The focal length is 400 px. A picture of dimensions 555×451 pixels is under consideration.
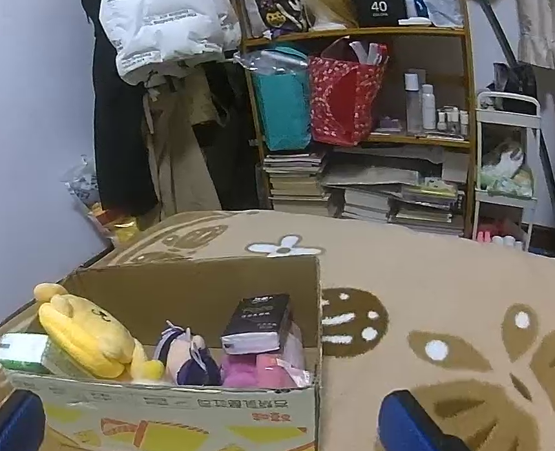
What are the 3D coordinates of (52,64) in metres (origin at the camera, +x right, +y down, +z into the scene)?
(-0.741, -0.589, 1.142)

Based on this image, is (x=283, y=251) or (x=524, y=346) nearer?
(x=524, y=346)

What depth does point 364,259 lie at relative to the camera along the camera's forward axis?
0.530 meters

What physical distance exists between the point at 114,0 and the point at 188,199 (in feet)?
2.301

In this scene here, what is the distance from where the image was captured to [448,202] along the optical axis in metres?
1.154

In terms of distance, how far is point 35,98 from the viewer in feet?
3.640

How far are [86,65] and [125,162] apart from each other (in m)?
0.457

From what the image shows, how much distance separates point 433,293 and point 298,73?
0.830 metres

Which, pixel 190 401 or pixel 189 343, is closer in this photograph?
pixel 190 401

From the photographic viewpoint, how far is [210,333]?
383 mm

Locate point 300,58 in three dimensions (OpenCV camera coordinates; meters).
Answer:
(0.080, -0.493, 1.107)

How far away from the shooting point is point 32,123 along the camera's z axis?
1.113 metres

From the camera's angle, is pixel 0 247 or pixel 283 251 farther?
pixel 0 247

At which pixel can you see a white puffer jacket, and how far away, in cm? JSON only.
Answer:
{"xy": [158, 12], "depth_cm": 88.9}

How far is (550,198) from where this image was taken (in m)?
1.187

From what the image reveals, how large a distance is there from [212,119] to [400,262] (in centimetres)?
94.7

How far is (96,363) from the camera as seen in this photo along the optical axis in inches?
10.30

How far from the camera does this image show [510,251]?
521 mm
